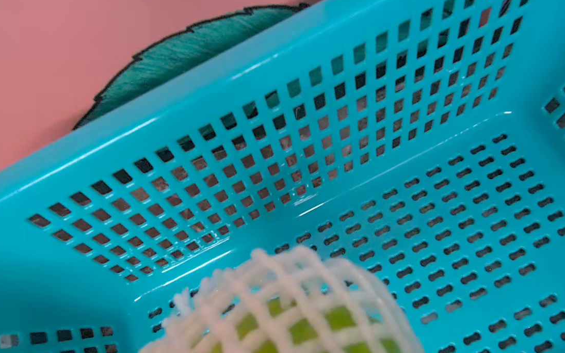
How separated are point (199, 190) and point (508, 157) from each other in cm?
18.7

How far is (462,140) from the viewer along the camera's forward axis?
0.227 metres

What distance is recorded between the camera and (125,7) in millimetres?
199

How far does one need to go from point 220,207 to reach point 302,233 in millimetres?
56

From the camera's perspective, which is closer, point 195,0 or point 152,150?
point 152,150

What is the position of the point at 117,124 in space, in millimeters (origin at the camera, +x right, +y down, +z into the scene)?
(-66, -18, 143)

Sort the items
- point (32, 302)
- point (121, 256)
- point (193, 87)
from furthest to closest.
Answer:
point (121, 256), point (32, 302), point (193, 87)

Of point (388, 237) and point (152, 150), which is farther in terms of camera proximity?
point (388, 237)

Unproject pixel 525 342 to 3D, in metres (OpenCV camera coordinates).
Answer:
(0.130, 0.083, 0.178)

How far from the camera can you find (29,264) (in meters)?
0.164

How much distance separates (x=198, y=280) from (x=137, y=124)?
4.34 inches

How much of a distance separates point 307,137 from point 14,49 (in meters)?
0.165

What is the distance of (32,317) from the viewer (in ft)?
0.531

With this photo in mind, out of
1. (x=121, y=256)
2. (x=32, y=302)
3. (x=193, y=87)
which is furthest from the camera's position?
(x=121, y=256)

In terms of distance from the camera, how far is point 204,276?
21.7 cm

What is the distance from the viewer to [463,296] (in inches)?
7.52

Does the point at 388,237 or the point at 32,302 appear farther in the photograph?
the point at 388,237

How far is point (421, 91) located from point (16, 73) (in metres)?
0.229

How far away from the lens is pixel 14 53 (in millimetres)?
199

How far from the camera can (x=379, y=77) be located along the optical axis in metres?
0.178

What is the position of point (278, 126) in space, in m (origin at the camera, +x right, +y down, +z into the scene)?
(-0.002, -0.022, 0.183)

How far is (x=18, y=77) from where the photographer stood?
0.691 ft

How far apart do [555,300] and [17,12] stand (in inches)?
12.40
